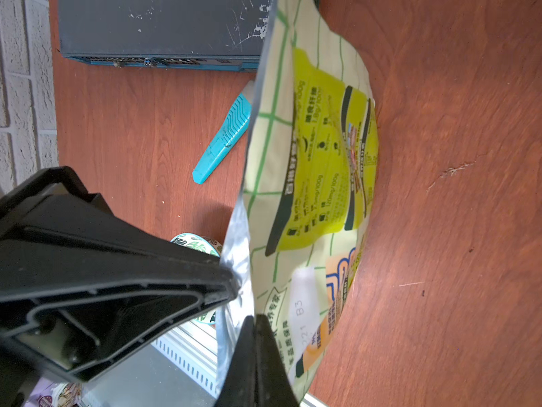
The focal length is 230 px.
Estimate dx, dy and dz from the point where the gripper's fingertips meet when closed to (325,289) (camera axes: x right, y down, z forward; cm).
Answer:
(3.9, 0.1, 5.2)

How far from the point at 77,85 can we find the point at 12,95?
18.5 cm

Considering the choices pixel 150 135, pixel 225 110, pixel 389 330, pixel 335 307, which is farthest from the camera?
pixel 150 135

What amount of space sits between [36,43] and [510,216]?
884 mm

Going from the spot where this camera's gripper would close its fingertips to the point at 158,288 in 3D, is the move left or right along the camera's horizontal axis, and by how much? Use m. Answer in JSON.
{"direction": "left", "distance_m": 0.039}

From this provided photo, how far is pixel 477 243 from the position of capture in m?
0.224

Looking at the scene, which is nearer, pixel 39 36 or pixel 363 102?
pixel 363 102

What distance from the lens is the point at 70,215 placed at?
0.082m

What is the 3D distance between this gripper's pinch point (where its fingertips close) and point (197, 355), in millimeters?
414

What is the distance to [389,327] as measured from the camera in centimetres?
27.1

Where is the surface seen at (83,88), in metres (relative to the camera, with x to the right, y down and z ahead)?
(-0.381, -0.219, 0.439)

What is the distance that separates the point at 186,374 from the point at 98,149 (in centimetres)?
46.0

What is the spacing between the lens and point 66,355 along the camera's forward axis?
0.090m

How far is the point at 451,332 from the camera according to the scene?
24.6cm

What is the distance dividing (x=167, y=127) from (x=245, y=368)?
0.369 metres

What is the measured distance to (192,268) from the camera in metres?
0.086

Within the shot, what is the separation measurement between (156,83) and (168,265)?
0.368m

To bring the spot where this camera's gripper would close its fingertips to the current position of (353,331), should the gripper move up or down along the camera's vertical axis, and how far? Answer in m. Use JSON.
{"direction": "down", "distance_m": 0.098}

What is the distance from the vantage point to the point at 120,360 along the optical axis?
3.83 inches

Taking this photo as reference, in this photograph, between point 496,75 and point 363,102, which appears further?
point 496,75

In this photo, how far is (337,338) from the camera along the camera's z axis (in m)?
0.300

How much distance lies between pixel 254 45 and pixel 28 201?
0.743 feet

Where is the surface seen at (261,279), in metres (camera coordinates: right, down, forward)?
(-0.005, 0.030, 0.097)

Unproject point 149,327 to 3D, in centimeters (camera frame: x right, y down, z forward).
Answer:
(-5.2, 4.9, 9.4)

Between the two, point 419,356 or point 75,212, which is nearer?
point 75,212

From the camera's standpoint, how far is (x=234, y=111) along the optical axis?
0.944ft

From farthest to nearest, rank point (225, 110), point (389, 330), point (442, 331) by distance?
point (225, 110)
point (389, 330)
point (442, 331)
